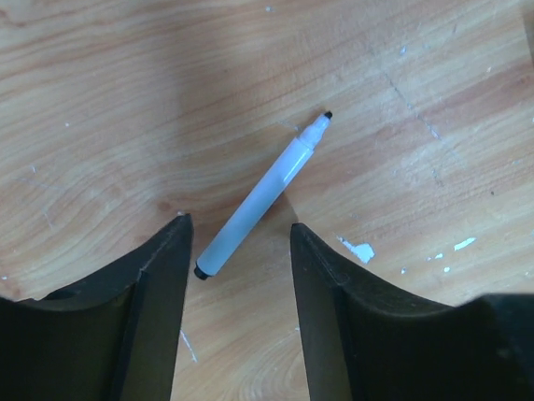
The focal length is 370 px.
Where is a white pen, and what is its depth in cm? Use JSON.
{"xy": [298, 152], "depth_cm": 13.4}
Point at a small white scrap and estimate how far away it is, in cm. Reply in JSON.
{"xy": [469, 241], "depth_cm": 14.9}
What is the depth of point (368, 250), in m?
0.15
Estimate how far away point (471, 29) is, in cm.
12.3
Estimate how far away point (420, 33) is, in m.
0.12
